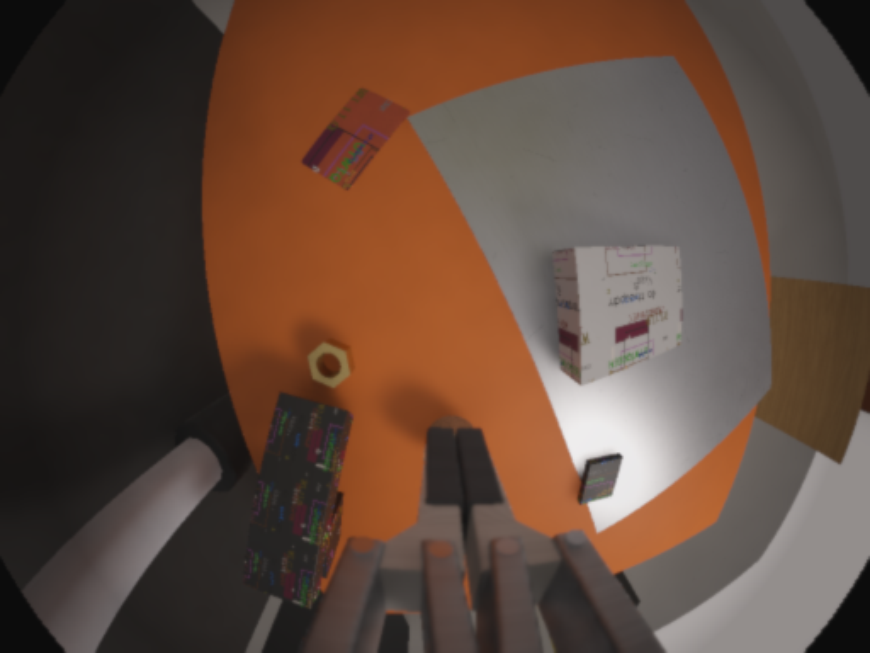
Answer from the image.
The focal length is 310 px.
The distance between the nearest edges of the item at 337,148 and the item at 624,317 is 16 cm.
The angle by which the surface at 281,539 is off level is 34°.
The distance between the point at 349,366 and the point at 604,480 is 27 cm.
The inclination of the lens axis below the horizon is 80°.
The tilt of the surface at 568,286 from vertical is 0°.
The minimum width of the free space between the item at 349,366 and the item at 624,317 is 17 cm.
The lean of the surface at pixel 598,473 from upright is 89°.
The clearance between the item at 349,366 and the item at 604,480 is 24 cm.
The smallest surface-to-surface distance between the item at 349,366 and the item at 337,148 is 12 cm.
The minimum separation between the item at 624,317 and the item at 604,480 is 10 cm.
